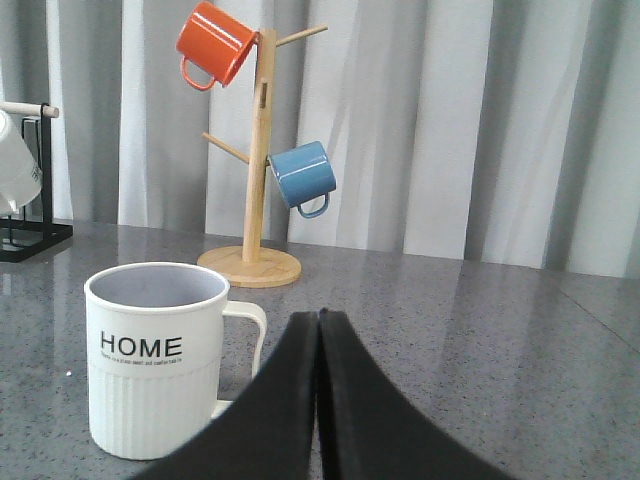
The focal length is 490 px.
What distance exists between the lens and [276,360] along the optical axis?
0.291 ft

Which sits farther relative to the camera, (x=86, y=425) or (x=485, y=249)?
(x=485, y=249)

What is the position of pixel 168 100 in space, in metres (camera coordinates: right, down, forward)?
(-0.226, -0.195, 0.754)

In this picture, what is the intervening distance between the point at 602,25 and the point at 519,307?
0.421 metres

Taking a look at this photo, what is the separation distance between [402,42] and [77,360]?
0.581 m

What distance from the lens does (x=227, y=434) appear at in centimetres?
6.6

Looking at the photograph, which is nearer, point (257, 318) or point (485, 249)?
point (257, 318)

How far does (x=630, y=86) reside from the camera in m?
0.700

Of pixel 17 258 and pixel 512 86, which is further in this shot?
pixel 512 86

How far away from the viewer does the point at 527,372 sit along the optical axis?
0.444m

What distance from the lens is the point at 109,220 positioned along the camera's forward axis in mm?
809

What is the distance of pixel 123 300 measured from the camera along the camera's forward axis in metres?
0.325

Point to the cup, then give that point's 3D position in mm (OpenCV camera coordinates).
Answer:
[155,354], at (-88, 69, 271)

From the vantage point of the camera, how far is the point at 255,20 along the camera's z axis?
69.2cm

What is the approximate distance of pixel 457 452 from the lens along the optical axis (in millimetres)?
63

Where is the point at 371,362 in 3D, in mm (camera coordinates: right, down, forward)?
(10, 24, 89)

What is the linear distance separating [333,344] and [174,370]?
20.9cm

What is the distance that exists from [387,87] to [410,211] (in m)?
0.192
